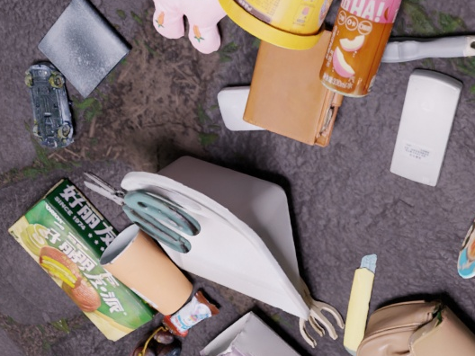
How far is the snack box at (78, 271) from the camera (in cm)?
122.7
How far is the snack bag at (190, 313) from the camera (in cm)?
121.7
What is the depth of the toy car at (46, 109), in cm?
112.6
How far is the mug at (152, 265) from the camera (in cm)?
117.1
